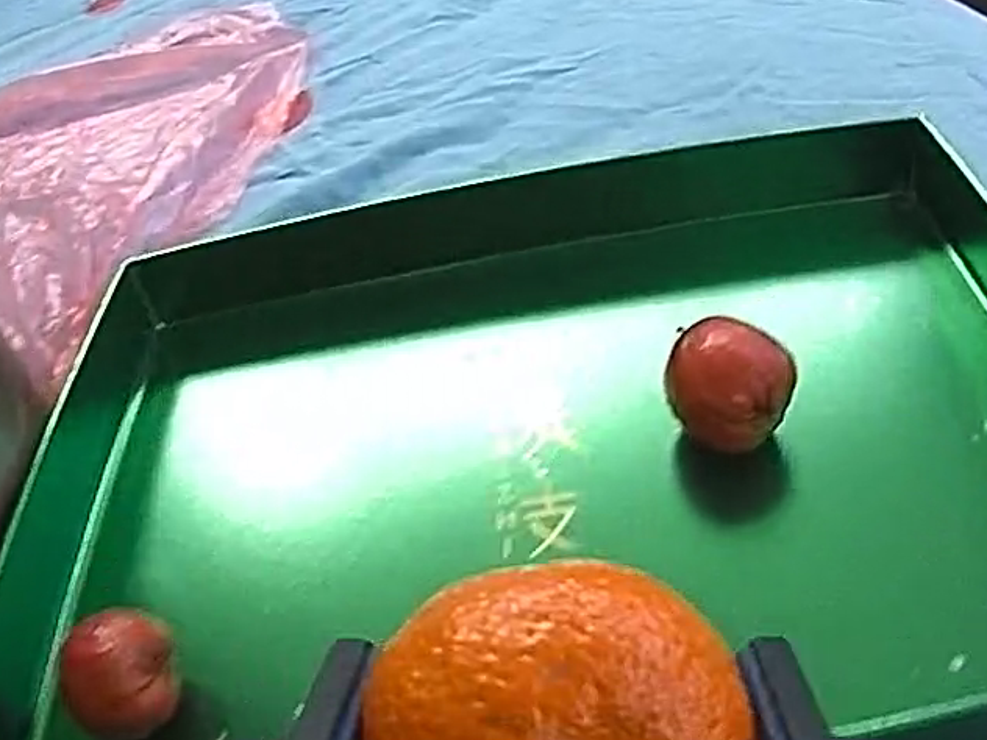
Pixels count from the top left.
width (the red apple seen at <728, 375>)	32 millimetres
line length the red apple seen at <728, 375> to the green tray seen at <303, 425>	135 millimetres
the green tray z-depth	295 millimetres
the red apple seen at <728, 375> camera range	240 millimetres
